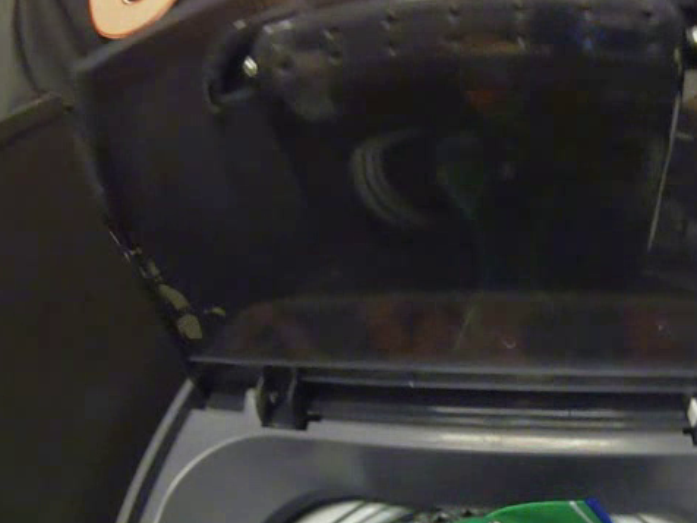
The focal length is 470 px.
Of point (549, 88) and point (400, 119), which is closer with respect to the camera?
point (549, 88)

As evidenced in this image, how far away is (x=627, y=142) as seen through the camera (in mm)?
155

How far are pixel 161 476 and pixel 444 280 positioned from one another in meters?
0.217

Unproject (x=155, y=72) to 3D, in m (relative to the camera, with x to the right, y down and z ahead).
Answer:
(-0.108, -0.113, 0.208)

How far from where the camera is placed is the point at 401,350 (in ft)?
0.819

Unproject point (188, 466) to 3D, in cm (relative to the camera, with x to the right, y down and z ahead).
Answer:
(-10.7, 13.1, 25.0)

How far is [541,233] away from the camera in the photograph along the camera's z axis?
0.189 m

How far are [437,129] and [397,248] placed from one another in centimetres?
6.6

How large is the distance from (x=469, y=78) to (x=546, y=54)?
0.031 meters

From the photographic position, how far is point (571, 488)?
213 mm

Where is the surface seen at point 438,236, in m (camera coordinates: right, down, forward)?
(0.039, -0.013, 0.207)

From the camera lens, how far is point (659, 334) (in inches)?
7.49

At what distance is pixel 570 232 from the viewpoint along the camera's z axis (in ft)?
0.604

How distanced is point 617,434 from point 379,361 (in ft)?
0.458

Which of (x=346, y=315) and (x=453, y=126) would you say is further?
(x=346, y=315)

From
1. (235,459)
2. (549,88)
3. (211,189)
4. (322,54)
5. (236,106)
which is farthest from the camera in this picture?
(235,459)

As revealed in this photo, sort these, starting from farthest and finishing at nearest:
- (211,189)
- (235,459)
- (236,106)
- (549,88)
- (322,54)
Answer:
(235,459) → (211,189) → (236,106) → (322,54) → (549,88)

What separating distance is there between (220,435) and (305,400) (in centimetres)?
6.2

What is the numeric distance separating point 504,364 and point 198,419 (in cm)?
20.6

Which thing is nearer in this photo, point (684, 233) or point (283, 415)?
point (684, 233)

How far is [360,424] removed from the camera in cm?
26.0

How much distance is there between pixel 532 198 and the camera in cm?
18.2

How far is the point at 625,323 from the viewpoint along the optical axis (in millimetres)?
195
